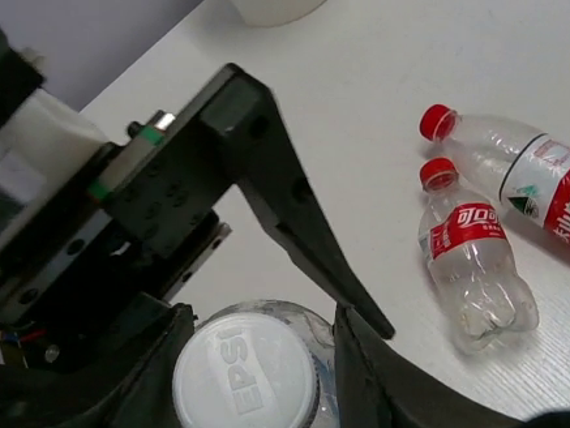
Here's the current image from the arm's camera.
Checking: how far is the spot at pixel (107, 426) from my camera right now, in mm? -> 75 mm
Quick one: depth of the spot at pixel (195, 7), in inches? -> 32.0 in
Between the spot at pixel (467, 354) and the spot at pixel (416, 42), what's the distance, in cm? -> 34.8 cm
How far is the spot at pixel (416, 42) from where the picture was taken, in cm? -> 57.3 cm
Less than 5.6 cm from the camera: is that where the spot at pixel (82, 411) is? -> no
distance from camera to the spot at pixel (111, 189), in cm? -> 15.5 cm
